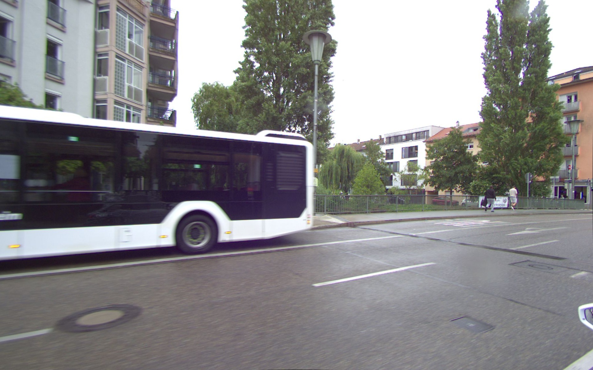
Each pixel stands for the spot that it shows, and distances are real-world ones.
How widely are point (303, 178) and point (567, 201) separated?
114 ft

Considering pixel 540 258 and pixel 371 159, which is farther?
pixel 371 159

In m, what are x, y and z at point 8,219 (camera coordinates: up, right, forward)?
(-0.57, -5.25, 5.50)

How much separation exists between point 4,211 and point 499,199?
2794 cm

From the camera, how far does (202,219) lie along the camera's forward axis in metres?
7.15

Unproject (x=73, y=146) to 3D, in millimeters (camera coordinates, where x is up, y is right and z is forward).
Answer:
(984, -5632, 7616)

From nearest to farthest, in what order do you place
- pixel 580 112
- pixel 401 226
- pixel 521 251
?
1. pixel 521 251
2. pixel 401 226
3. pixel 580 112

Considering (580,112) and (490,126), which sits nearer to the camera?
(490,126)

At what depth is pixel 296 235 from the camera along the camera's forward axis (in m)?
9.14

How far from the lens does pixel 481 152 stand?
37.9 m

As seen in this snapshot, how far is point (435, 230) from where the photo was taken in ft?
35.1

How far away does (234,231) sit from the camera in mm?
7632

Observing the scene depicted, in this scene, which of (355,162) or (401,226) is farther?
(355,162)

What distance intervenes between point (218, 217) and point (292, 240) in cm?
230

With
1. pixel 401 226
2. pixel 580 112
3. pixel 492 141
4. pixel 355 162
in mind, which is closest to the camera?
pixel 401 226

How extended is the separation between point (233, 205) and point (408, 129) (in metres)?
65.0

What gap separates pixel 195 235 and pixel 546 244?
8905 mm

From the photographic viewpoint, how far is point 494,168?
38895mm

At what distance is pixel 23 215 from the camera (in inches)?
221

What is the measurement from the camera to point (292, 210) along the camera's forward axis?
847cm

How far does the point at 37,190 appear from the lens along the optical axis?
7.02 metres

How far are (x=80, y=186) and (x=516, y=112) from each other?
41990 mm

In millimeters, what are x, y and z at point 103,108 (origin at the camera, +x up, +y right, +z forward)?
(5121, -13200, 20614)
